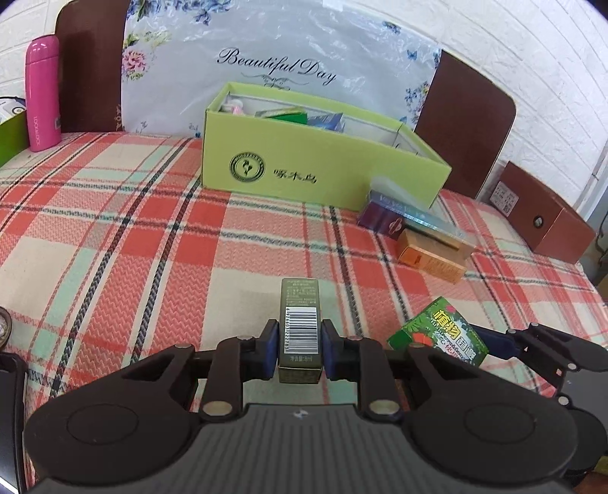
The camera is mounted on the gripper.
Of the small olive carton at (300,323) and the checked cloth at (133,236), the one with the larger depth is the checked cloth.
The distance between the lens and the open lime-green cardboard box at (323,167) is 28.1 centimetres.
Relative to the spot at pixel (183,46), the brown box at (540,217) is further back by 9.3 centimetres.
